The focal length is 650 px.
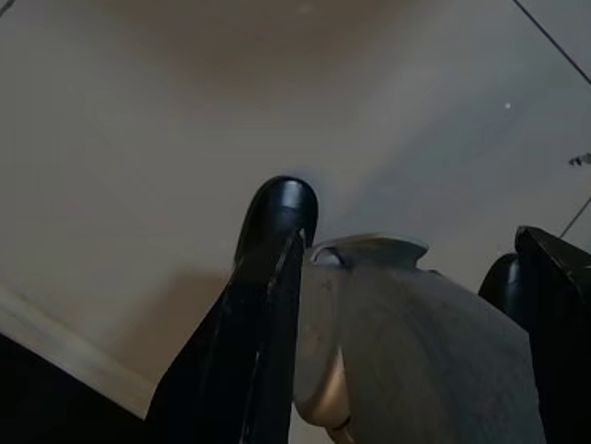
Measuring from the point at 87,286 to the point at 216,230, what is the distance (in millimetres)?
133

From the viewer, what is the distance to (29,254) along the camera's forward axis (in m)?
0.648

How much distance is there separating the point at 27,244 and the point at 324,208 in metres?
0.287

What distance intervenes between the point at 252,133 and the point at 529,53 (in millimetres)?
320

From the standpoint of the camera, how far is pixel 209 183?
0.658m

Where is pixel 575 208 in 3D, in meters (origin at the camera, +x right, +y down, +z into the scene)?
(0.334, -0.016, 0.732)

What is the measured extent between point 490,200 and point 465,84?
0.135 m

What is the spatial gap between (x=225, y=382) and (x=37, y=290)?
62.8 cm

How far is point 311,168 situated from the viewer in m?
0.671

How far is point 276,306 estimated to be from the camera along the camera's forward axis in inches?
3.48

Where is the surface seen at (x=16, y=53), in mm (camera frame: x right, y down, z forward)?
(-253, -156, 616)

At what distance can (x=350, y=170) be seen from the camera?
0.678 meters

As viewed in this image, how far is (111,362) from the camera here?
679mm

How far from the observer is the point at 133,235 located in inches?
25.94

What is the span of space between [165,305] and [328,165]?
218 mm

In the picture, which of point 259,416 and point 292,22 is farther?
point 292,22

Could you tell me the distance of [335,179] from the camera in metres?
0.677

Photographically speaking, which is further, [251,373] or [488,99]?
[488,99]

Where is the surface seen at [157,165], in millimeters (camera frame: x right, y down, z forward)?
(-133, -56, 649)

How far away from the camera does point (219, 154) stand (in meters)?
0.654

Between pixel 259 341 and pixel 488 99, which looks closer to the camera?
pixel 259 341
